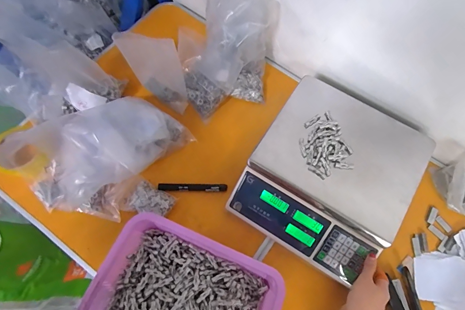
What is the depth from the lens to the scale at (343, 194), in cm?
54.7
